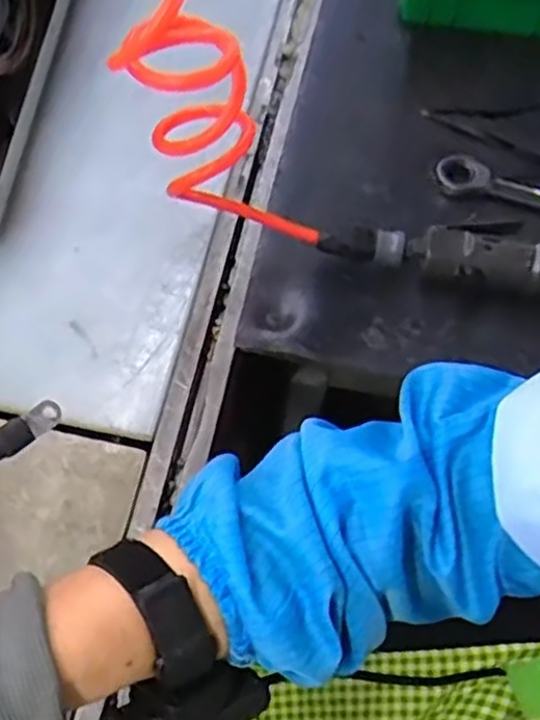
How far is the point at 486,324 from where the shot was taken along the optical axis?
1.861 feet

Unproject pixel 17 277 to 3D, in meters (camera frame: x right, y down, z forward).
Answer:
(-0.196, -0.060, 0.583)

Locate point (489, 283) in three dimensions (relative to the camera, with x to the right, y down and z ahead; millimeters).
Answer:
(157, -51, 574)

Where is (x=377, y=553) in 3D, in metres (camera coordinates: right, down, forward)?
(0.045, 0.083, 0.313)

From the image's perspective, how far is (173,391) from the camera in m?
0.54

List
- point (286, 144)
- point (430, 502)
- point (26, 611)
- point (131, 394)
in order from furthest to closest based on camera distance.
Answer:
point (286, 144) > point (131, 394) > point (430, 502) > point (26, 611)

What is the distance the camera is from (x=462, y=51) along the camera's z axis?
0.73 m

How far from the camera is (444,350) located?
1.825 feet

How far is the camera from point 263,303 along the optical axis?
57.5cm

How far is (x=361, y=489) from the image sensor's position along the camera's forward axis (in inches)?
12.54

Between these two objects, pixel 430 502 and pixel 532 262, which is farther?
pixel 532 262

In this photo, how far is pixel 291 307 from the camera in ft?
1.90

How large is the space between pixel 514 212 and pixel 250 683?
445 mm

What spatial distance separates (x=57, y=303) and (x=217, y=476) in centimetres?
28.9

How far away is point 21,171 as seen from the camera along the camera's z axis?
0.63m

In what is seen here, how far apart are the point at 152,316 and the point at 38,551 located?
0.649 feet

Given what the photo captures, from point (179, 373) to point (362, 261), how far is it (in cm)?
16.0

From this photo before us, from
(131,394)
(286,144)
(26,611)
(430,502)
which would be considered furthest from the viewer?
(286,144)

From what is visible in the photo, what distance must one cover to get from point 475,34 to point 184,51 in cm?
36.2

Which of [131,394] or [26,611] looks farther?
[131,394]

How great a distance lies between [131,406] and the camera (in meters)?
0.53

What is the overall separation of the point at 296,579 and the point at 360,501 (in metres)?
0.04
